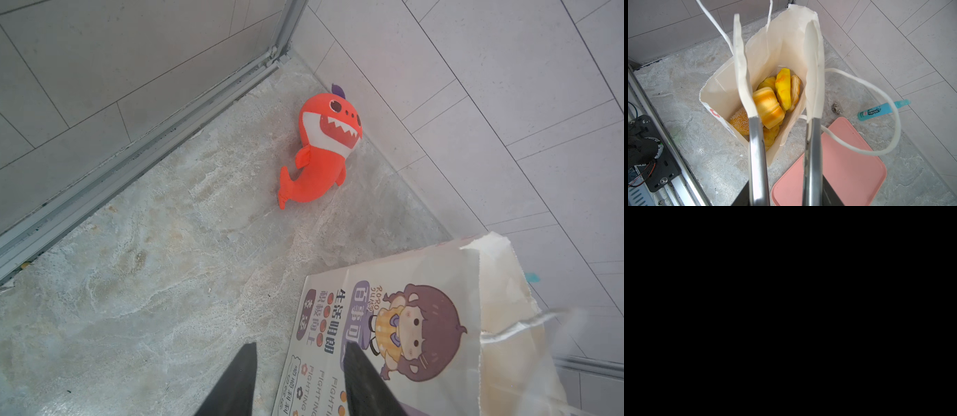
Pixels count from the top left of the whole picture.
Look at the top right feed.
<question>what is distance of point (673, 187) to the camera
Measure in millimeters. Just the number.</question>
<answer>321</answer>
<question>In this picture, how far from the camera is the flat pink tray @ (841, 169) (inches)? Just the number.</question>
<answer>16.3</answer>
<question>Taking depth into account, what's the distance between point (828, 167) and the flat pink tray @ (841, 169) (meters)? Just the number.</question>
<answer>0.051</answer>
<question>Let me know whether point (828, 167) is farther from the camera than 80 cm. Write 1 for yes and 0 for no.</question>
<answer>0</answer>
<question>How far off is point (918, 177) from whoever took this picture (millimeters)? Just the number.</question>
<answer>473</answer>
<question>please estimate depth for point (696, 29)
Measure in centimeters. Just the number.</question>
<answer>44.9</answer>
